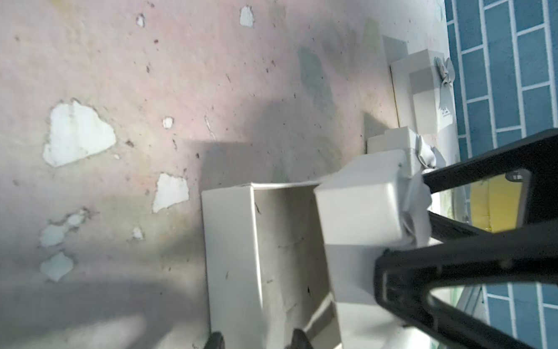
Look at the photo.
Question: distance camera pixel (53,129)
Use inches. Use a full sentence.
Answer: Along the camera's viewing axis, pixel (53,129) is 3.0 in out.

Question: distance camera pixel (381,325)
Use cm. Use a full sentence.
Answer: Measured from the camera, pixel (381,325) is 10.1 cm away.

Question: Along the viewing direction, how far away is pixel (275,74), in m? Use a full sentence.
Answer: The distance from the camera to pixel (275,74) is 0.155 m.

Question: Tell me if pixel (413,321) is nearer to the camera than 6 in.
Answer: yes

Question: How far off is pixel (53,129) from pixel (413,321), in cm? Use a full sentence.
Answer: Going straight from pixel (413,321) to pixel (53,129) covers 12.1 cm.

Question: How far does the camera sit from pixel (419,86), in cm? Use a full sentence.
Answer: From the lens, pixel (419,86) is about 28.5 cm away.

